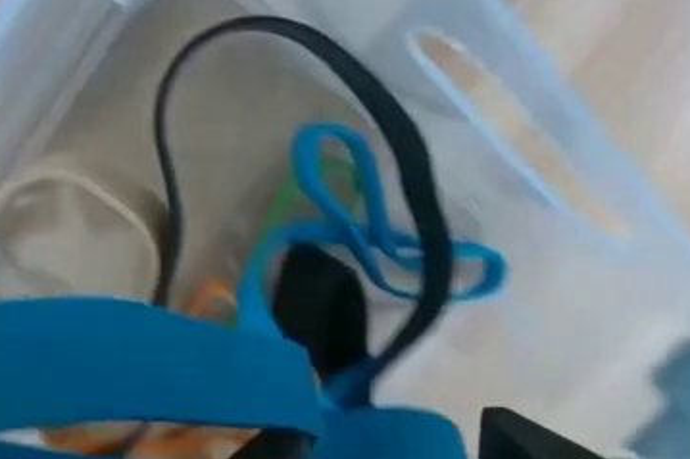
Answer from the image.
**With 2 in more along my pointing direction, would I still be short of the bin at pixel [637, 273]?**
yep

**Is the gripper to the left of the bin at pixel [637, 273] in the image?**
yep

